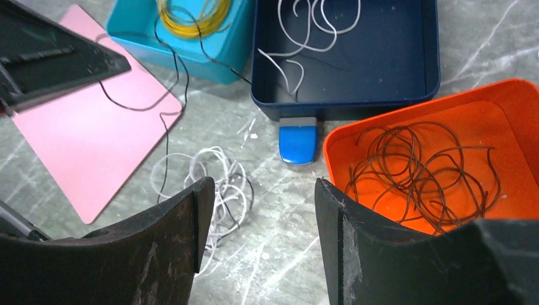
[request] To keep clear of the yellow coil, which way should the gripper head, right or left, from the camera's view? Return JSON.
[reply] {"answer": "right"}
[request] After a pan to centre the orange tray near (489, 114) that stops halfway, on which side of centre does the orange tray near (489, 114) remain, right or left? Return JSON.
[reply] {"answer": "right"}
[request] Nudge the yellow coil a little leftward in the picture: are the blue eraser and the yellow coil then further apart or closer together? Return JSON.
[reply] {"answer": "further apart"}
